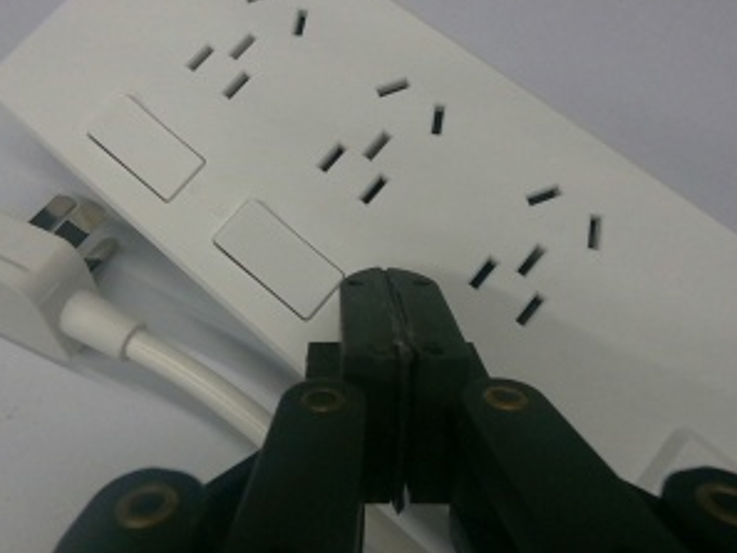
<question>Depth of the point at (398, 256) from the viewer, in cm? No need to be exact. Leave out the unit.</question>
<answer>12</answer>
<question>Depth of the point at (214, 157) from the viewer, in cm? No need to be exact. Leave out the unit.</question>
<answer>13</answer>
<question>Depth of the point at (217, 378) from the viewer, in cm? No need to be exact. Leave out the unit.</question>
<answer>12</answer>
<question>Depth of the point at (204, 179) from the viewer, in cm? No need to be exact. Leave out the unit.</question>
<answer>13</answer>
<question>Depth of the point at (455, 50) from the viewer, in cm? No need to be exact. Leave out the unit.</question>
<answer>13</answer>
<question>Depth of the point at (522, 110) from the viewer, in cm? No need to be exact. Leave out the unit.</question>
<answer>13</answer>
